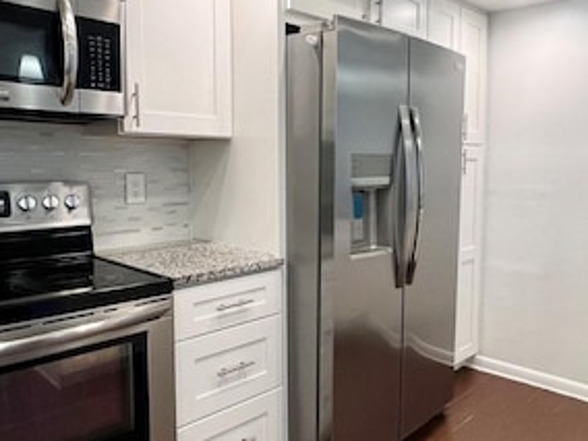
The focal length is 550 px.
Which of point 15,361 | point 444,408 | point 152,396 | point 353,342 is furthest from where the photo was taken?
point 444,408

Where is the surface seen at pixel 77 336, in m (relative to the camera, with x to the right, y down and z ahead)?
(-0.58, 0.32, 1.62)

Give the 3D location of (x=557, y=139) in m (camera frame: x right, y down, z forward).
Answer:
(1.47, -0.45, 2.89)

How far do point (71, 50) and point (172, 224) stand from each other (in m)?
0.94

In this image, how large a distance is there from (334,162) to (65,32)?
95 cm

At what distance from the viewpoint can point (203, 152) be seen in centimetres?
251

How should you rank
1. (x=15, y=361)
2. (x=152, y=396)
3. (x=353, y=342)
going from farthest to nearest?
(x=353, y=342) > (x=152, y=396) > (x=15, y=361)

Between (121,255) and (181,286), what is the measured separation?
1.57 feet

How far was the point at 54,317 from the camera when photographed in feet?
5.19

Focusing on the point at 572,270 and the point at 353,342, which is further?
the point at 572,270

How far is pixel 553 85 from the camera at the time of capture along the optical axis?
114 inches

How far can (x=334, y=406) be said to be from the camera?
6.99 ft

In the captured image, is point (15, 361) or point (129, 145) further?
point (129, 145)

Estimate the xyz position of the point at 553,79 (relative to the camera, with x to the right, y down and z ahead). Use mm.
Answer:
(1449, -784, 2888)

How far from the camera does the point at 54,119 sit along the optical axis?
6.51 ft

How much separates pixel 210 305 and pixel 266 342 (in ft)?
1.07

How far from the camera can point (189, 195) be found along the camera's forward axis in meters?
2.60

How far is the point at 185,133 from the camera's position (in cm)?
220

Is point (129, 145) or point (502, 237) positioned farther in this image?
point (502, 237)

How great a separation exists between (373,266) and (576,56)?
171cm

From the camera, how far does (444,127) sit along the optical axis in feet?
8.09

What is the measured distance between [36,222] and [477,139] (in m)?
2.28

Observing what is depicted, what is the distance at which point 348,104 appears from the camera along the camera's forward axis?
2.01m
